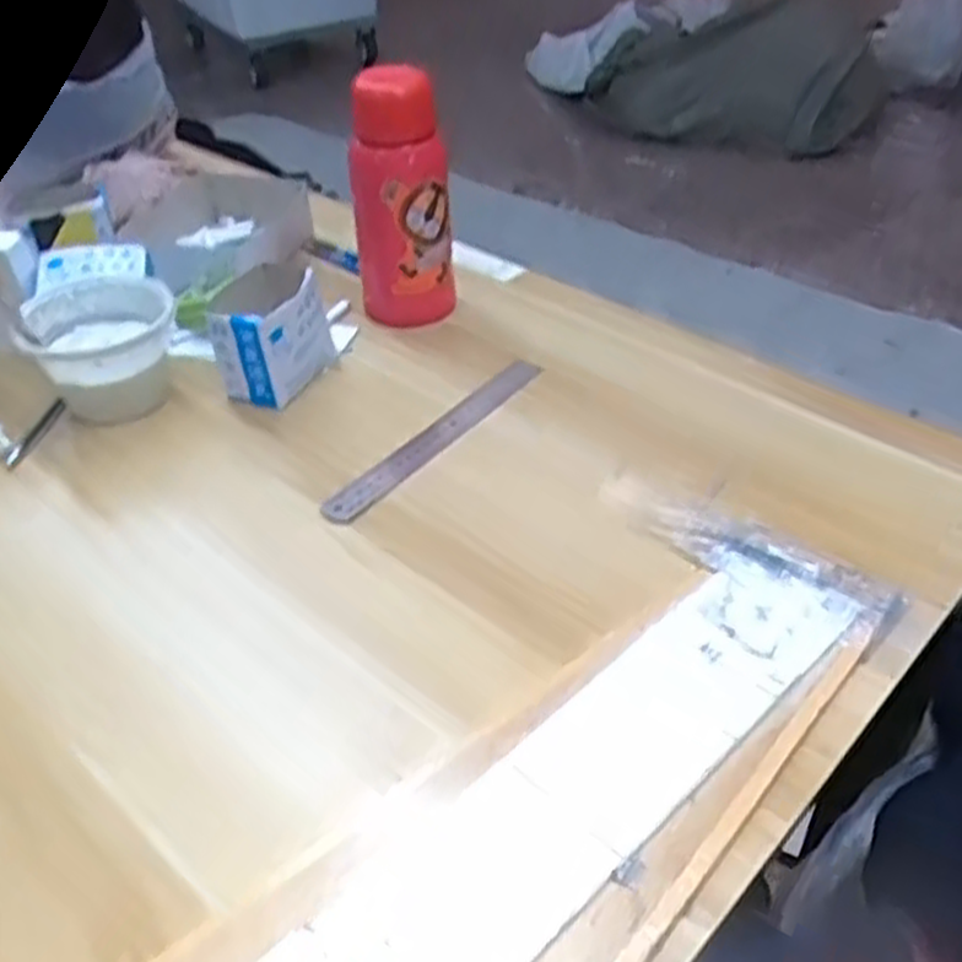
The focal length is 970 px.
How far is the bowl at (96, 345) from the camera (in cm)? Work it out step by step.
Opposite edges: (12, 335), (172, 335)
True span ≈ 12.3 cm
Span in pixels = 172 - 12 = 160 px
Distance from the camera = focal length × true span / span in pixels = 970 × 12.3 / 160 = 74.6 cm
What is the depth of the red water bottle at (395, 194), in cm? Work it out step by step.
Opposite edges: (388, 64), (413, 326)
True span ≈ 21.7 cm
Span in pixels = √((413 - 388)² + (326 - 64)²) = 263 px
Distance from the camera = focal length × true span / span in pixels = 970 × 21.7 / 263 = 80.0 cm
